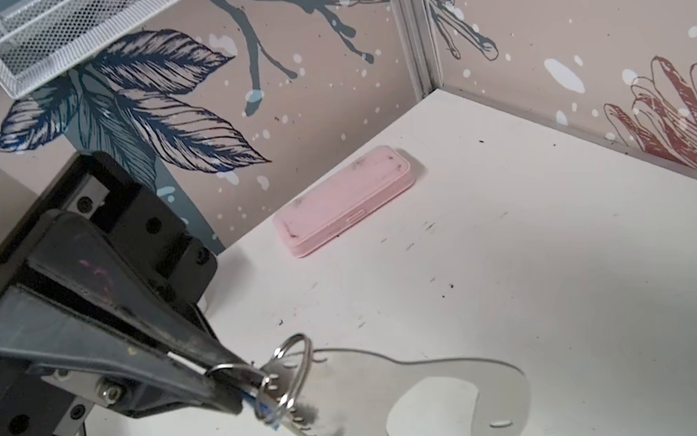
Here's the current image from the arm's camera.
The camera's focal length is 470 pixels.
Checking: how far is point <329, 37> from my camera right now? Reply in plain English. The camera sees point <329, 37> at a depth of 0.772 metres.
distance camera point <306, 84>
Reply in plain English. From where the picture was taken, point <306, 84> is about 0.782 metres away.
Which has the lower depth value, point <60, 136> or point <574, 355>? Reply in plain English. Between point <60, 136> and point <574, 355>, the one more in the foreground is point <574, 355>.
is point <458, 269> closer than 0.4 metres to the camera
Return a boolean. false
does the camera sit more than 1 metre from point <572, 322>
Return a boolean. false
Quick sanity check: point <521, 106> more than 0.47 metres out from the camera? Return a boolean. true
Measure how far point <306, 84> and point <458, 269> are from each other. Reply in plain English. Measured point to point, point <306, 84> and point <458, 269> are 0.400 metres apart.
